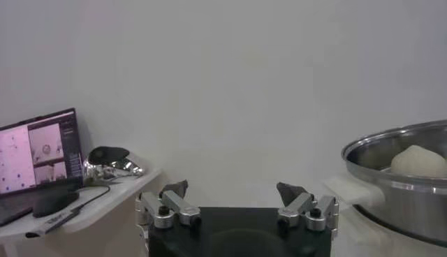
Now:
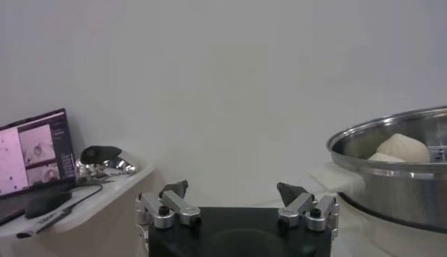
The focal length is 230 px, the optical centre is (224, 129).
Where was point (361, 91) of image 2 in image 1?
[374, 100]
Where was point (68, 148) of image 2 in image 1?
[76, 147]
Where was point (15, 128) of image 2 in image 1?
[25, 126]
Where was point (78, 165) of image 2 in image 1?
[86, 165]
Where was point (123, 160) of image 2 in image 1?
[130, 162]
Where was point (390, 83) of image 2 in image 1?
[404, 93]
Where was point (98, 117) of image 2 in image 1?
[108, 118]
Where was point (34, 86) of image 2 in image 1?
[46, 85]
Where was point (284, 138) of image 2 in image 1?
[294, 145]
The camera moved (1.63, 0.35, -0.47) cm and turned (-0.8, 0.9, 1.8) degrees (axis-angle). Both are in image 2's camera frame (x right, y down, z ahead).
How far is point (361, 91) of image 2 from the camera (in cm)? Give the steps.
In image 1: (374, 100)
Lens distortion: small
With the camera's turn undone = (374, 100) rotated by (0.8, -0.9, -1.8) degrees = (368, 92)
Disparity in x = 368 − 361 = 7 px, too small to triangulate
Depth by eye ≈ 62.3 cm
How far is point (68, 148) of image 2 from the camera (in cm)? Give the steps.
In image 1: (76, 147)
Lens distortion: small
With the camera's turn undone = (76, 147) rotated by (0.8, -0.9, -1.8) degrees = (72, 149)
Disparity in x = 72 − 68 = 4 px, too small to triangulate
Depth by eye ≈ 70.0 cm
